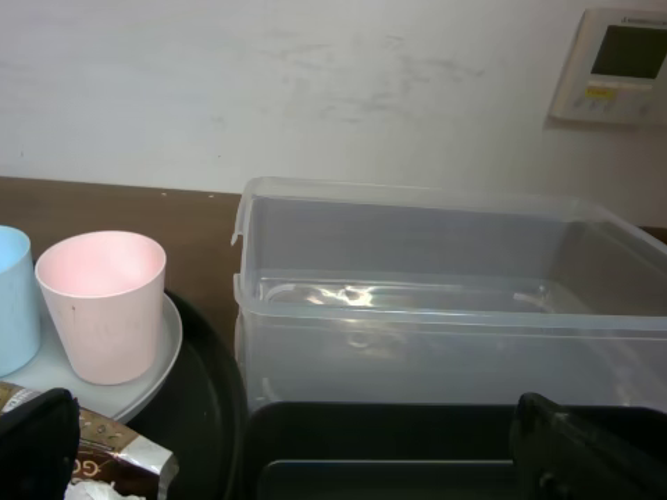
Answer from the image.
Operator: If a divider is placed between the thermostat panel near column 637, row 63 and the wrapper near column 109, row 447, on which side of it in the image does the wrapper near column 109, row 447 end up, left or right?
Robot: left
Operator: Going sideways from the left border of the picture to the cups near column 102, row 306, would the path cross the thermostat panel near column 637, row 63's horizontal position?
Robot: no
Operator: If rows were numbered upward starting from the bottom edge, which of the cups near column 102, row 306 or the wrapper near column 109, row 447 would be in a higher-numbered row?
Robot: the cups
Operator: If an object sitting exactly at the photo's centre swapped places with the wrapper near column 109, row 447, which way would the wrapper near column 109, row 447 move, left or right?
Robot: right
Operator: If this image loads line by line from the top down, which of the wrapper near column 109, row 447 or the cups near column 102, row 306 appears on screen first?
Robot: the cups
